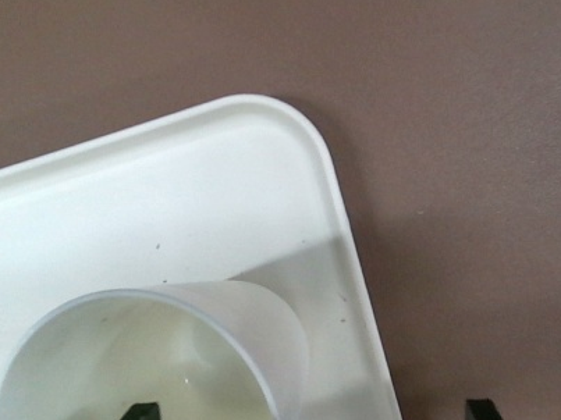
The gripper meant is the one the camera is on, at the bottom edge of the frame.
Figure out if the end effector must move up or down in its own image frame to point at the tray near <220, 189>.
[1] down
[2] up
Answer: 2
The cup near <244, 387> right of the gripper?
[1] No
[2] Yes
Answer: 1
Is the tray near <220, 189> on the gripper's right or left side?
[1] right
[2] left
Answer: 2
